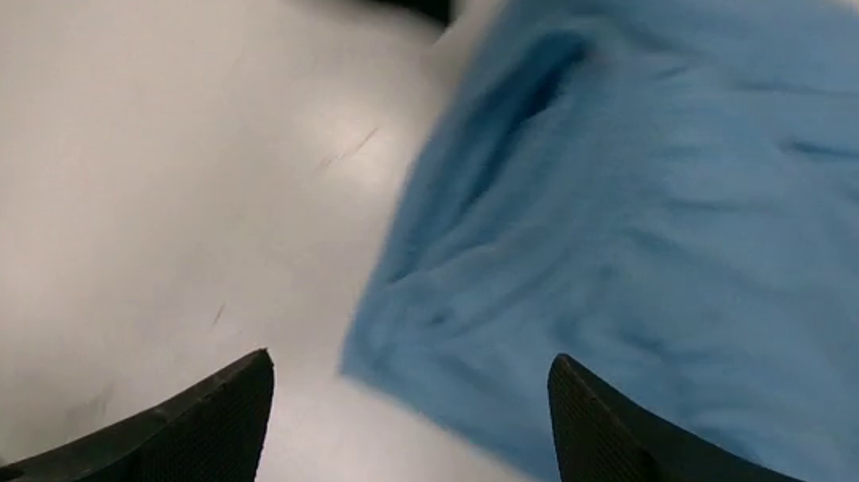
1. Looking at the gripper, is the fabric located at <666, 188> off to its left or its right? Answer in JSON.
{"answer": "right"}
2. How far is the fabric located at <666, 188> in front of your fingers, counting only the direction they point in centimeters? Answer in JSON.
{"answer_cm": 14.7}
